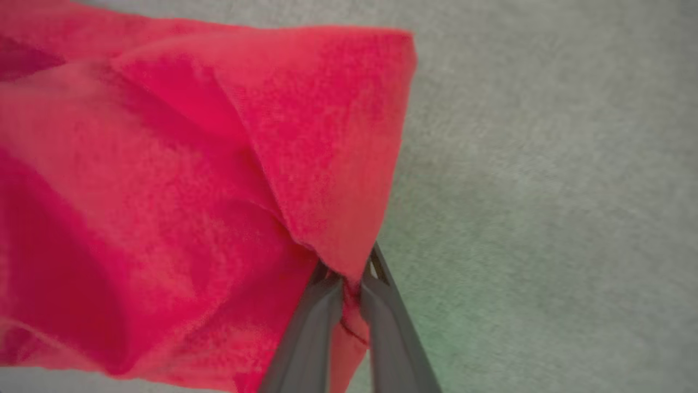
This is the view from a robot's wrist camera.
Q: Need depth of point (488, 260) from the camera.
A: Its depth is about 11.1 centimeters.
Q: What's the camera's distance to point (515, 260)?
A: 11.1 centimeters or so.
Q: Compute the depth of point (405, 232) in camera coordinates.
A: About 11.3 centimeters.
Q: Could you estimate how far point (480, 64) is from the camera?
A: Roughly 11.2 centimeters from the viewpoint.
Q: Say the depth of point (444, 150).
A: Maybe 11.1 centimeters.
